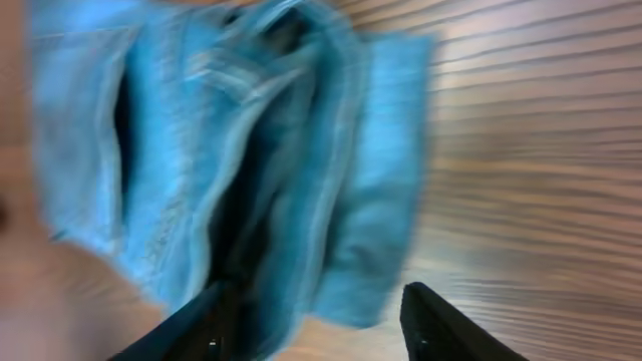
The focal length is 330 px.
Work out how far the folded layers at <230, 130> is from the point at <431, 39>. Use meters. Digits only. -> 0.121
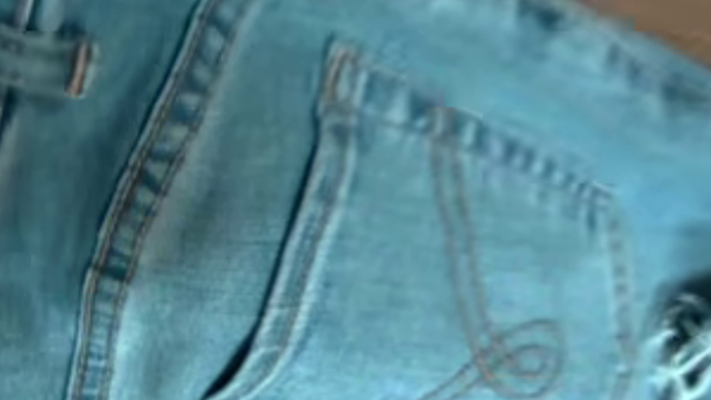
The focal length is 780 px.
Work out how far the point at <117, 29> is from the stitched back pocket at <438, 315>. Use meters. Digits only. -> 0.135
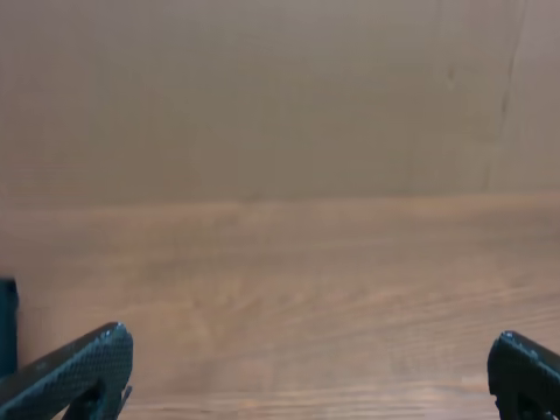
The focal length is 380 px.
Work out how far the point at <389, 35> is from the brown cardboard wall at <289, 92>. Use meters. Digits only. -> 0.167
